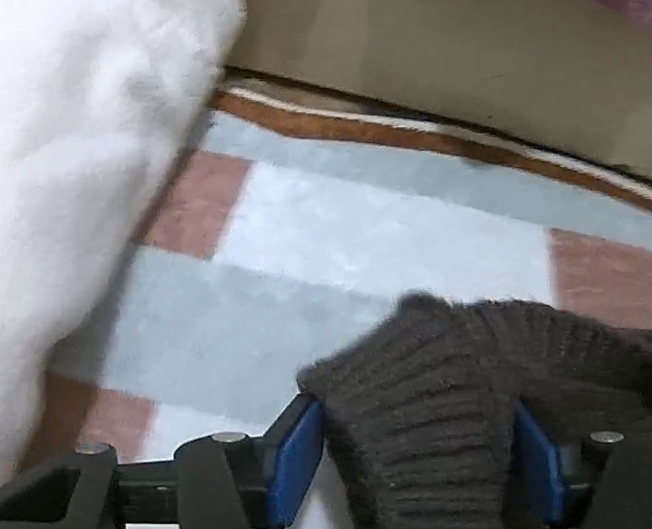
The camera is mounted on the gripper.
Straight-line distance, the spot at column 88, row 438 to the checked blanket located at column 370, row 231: fourteen centimetres.
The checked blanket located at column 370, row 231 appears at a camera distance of twenty-six centimetres.
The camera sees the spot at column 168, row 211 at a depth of twenty-five centimetres.
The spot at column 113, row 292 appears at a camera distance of twenty-two centimetres.
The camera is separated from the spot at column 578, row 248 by twenty-seven centimetres.
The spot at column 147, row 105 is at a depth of twenty-two centimetres.
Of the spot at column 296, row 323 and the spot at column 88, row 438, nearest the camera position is the spot at column 88, row 438.
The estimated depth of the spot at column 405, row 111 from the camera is thirty-three centimetres.
